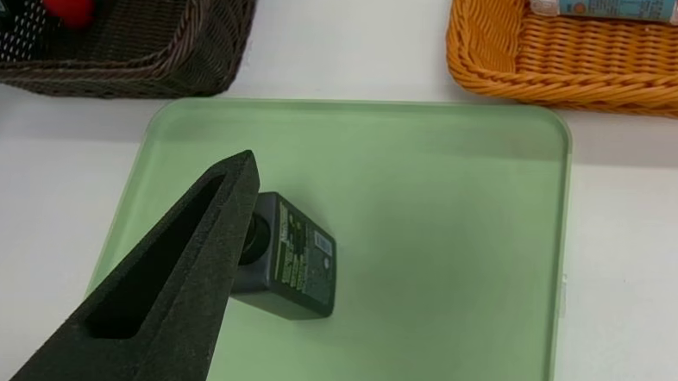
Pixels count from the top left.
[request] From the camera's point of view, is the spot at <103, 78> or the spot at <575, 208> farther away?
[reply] the spot at <103, 78>
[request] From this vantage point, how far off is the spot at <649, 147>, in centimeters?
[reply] about 38.4 cm
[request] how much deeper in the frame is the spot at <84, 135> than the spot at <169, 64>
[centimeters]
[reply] about 14.4 cm
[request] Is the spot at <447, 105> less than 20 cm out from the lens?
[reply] nope
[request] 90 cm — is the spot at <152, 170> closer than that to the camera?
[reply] yep
